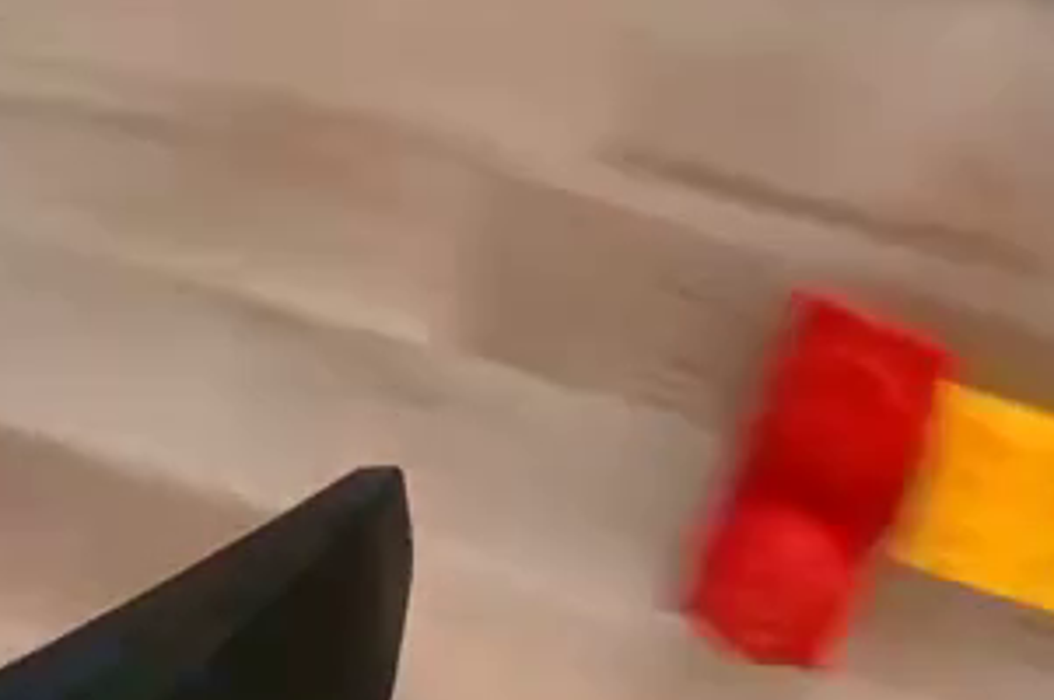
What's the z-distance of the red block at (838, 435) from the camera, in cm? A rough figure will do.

19 cm

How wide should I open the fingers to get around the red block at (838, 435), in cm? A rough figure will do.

3 cm

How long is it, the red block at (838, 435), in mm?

61 mm

